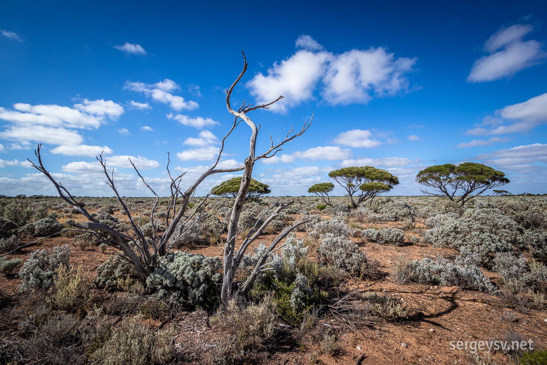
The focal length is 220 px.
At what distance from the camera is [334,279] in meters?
5.84

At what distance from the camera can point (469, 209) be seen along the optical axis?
1186 centimetres

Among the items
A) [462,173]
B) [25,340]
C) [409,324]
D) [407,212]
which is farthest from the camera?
[462,173]

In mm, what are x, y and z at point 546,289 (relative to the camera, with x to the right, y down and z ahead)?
(6716, 2644, 5340)

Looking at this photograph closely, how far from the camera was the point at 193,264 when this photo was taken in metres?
5.07

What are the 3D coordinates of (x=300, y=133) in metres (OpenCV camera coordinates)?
(0.46, -0.84, 3.73)

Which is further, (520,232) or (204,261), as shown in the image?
(520,232)

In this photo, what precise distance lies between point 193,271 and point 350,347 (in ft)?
11.1

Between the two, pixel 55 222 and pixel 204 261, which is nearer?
pixel 204 261

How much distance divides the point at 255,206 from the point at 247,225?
811 cm

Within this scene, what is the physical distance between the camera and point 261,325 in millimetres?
3707

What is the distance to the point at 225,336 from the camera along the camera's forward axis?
147 inches

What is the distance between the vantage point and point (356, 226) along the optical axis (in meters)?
12.3

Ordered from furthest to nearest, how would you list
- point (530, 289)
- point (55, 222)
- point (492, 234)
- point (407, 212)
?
point (407, 212), point (55, 222), point (492, 234), point (530, 289)

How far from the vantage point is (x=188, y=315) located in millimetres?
4461

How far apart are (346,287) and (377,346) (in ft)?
6.22

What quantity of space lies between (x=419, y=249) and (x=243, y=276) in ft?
24.2

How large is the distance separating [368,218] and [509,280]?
9.48 meters

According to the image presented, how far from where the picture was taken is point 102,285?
522 cm

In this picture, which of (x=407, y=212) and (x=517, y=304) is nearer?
(x=517, y=304)

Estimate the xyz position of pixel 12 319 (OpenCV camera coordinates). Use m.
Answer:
(-4.45, 2.34, 3.70)

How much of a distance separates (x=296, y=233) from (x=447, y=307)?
7407 millimetres

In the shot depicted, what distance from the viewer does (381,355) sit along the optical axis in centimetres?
363
